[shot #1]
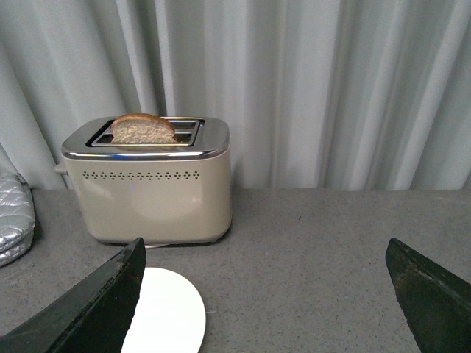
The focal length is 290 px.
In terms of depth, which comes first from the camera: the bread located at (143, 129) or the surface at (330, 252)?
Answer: the bread located at (143, 129)
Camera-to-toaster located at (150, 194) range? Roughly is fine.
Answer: 44 cm
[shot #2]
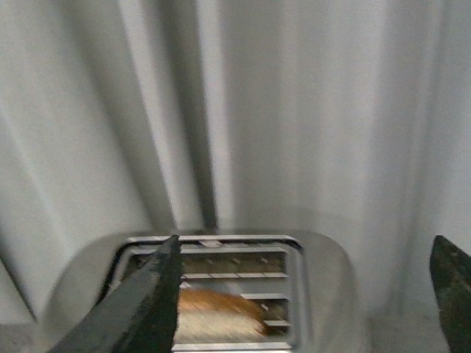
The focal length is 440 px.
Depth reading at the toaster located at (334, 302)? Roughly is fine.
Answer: 34 cm
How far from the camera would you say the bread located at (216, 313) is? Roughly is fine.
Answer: 31 cm
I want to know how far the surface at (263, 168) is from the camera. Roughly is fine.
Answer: 48 cm
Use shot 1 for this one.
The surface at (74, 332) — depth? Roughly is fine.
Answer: 6 cm
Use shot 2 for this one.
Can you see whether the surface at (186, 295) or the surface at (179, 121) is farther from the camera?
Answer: the surface at (179, 121)
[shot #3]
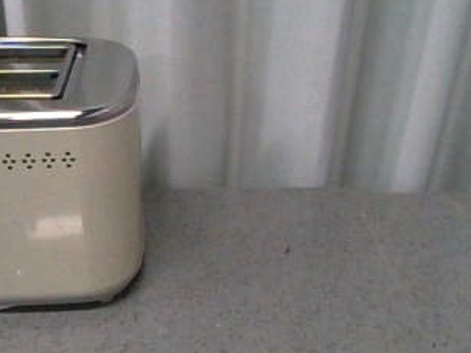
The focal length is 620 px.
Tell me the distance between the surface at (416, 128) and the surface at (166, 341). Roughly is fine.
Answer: 36 cm
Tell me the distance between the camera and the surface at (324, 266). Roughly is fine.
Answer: 57 cm
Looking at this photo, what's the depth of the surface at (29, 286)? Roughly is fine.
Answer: 47 cm
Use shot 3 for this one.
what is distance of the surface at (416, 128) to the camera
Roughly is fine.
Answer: 68 cm
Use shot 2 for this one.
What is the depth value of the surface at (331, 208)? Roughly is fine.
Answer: 49 cm
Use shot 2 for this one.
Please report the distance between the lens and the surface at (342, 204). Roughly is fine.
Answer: 48 cm
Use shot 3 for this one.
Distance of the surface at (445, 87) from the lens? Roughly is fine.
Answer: 65 cm
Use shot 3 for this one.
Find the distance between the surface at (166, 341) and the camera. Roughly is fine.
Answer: 48 cm
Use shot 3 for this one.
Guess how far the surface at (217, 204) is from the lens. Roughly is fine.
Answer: 66 cm
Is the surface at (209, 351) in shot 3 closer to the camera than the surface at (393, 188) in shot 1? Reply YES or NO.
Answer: YES
